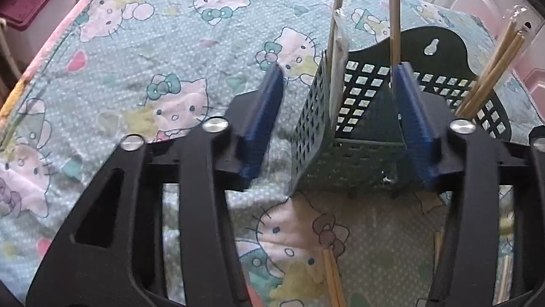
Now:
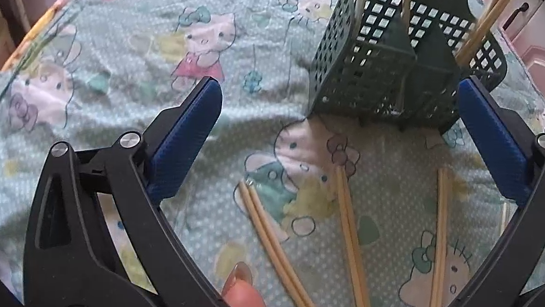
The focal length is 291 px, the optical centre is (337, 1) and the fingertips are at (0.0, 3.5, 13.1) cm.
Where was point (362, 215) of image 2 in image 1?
[353, 293]
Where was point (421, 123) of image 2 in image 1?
[417, 189]
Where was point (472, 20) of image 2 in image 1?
[472, 78]
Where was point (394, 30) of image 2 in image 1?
[381, 101]
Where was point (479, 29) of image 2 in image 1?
[481, 87]
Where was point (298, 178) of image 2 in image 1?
[283, 263]
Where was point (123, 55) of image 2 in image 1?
[92, 138]
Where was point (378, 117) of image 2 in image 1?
[369, 189]
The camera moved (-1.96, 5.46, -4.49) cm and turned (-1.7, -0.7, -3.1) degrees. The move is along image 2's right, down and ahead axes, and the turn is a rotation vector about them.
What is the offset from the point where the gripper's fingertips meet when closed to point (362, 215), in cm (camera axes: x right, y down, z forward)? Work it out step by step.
Same point in image 1: (353, 293)
Lens distortion: too large to triangulate
Depth by eye ≈ 19.9 cm
Right of the camera ≈ 2.2 cm
Down from the camera ≈ 18.3 cm
Offset = (right, down, depth) - fingertips = (2.2, 18.3, 19.9) - (0.0, 3.5, 13.1) = (2.2, 14.8, 6.8) cm
If I closed now, would that point be between the fingertips? no
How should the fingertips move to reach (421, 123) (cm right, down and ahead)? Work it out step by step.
Same point in image 1: (417, 189)
Lens distortion: too large to triangulate
Depth by eye ≈ 30.3 cm
Right of the camera ≈ 9.7 cm
Down from the camera ≈ 14.0 cm
Offset = (right, down, depth) - fingertips = (9.7, 14.0, 30.3) - (0.0, 3.5, 13.1) = (9.7, 10.5, 17.2) cm
If I closed now, would that point be between the fingertips? no
